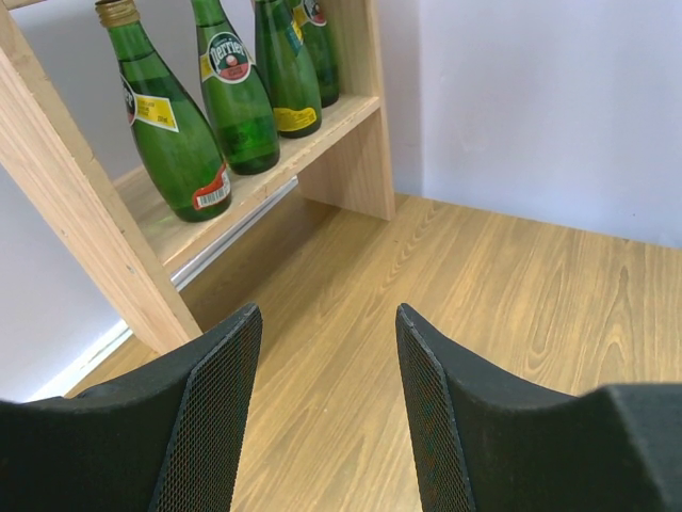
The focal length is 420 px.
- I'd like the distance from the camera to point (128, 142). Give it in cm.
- Approx. 56cm
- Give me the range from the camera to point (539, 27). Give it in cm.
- Approx. 54cm
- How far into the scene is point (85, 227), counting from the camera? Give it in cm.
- Approx. 37cm
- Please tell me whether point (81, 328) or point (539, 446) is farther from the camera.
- Point (81, 328)
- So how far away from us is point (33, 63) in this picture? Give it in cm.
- Approx. 25cm
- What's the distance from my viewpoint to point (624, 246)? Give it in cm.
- Approx. 59cm
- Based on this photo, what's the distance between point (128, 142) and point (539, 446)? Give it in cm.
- Approx. 63cm
